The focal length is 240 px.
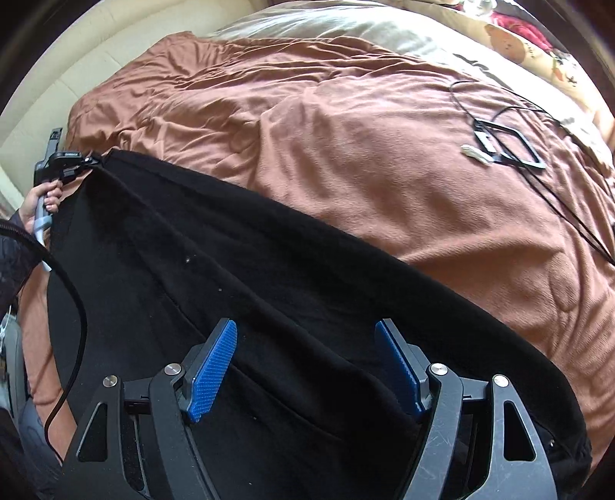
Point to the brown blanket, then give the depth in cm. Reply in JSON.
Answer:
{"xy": [346, 127], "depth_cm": 22.4}

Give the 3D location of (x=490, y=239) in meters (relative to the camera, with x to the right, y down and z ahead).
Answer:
(0.137, -0.016, 0.140)

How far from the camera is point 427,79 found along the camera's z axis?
0.896 feet

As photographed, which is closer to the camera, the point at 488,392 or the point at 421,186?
the point at 488,392

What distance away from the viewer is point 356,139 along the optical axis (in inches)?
8.41

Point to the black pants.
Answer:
[269, 292]

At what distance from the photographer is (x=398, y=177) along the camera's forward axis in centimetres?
18.4

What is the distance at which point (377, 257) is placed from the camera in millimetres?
143

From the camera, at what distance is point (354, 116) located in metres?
0.228

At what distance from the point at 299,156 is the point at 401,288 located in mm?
170

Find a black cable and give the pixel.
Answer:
[540,191]

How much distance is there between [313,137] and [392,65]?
260 mm

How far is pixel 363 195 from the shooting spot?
7.63 inches

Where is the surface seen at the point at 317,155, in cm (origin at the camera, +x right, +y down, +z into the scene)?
(1.3, -10.4, 22.5)

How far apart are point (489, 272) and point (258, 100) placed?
0.363 metres

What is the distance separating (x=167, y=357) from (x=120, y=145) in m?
0.543

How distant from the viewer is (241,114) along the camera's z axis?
0.298m

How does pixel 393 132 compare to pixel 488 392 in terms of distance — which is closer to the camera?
pixel 488 392

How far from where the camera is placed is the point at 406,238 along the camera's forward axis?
16.7 cm

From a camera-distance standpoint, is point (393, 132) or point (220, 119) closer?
point (393, 132)
